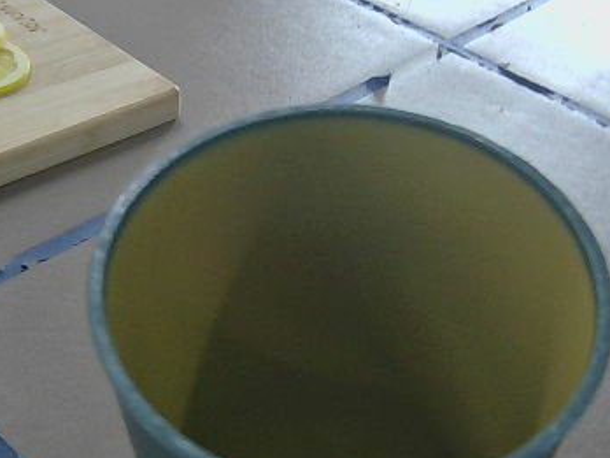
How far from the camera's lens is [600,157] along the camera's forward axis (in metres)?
0.465

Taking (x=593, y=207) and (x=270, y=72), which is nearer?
(x=593, y=207)

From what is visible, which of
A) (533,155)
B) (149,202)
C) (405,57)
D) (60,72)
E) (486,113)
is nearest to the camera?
(149,202)

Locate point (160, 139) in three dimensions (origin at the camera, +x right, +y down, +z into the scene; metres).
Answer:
(-0.071, -0.044, 0.399)

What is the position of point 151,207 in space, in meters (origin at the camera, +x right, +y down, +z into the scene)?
(-0.025, -0.003, 0.133)

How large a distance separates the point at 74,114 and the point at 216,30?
0.505ft

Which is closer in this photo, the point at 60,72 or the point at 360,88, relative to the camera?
the point at 60,72

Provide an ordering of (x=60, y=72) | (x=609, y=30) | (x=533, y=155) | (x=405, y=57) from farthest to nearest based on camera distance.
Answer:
1. (x=609, y=30)
2. (x=405, y=57)
3. (x=533, y=155)
4. (x=60, y=72)

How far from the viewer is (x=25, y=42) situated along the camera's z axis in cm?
41.7

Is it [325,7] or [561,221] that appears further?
[325,7]

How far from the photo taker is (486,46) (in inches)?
21.78

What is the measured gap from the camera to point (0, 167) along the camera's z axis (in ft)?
1.131

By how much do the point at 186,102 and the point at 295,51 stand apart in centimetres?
9.8

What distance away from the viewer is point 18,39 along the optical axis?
419 millimetres

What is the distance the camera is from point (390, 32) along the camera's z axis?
54.4 cm

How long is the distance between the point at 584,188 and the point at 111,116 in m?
0.245

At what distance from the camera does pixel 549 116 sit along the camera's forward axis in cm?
49.2

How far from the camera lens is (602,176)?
447 mm

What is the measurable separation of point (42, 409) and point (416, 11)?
0.414m

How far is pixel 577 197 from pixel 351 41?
0.591 ft

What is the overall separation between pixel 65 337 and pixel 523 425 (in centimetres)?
19.1

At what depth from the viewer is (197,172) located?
0.458ft

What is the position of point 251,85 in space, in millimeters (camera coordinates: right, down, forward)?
(-30, -80, 457)
